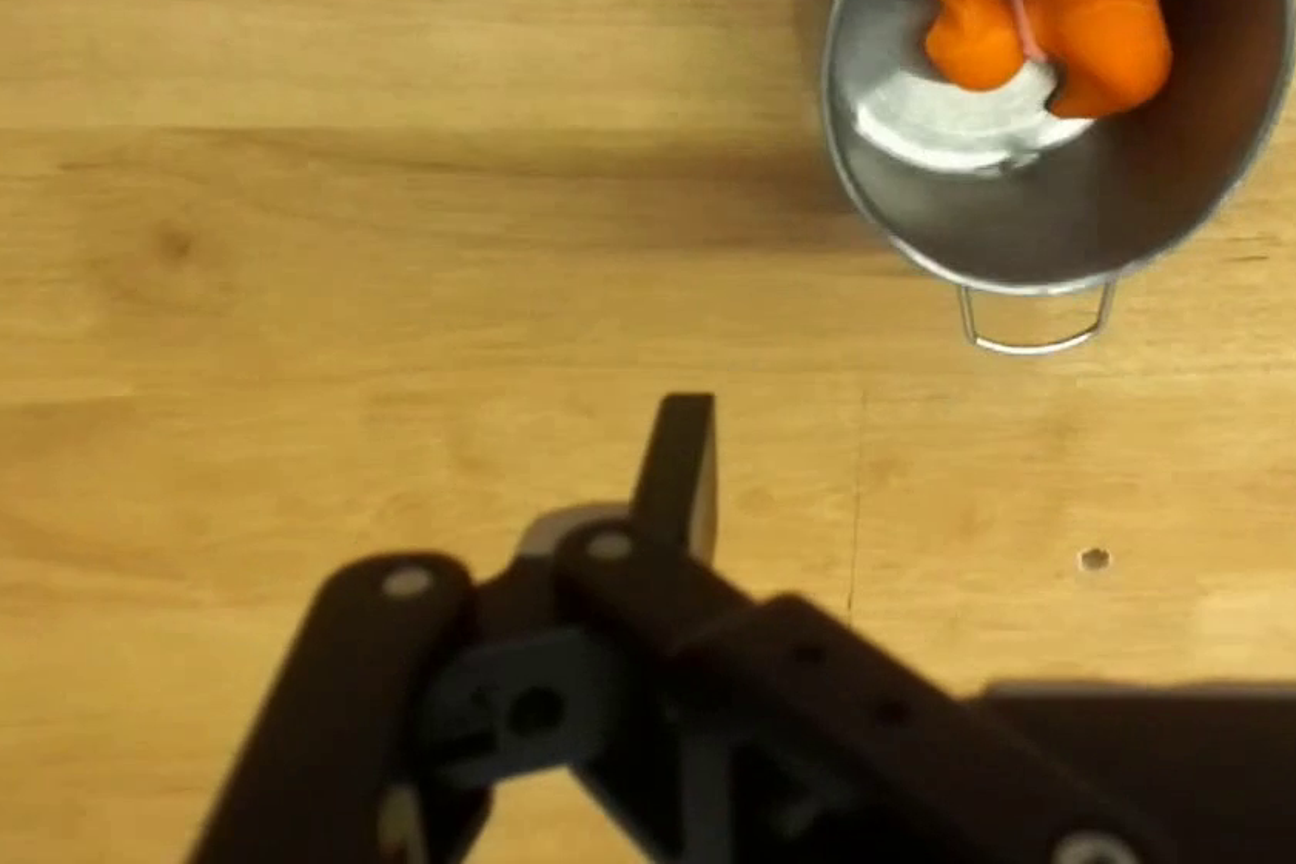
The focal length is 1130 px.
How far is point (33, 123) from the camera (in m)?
0.275
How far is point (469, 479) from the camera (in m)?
0.336
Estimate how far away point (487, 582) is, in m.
0.116
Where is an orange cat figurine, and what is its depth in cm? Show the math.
Position in the image: (1071, 14)
Edges: (931, 61), (1156, 0)
Size in the image = sqrt((1156 - 931)^2 + (61 - 0)^2) = 233 px
Actual size: about 5.1 cm
Distance = focal length * actual size / size in the image = 1130 * 5.1 / 233 = 24.7 cm
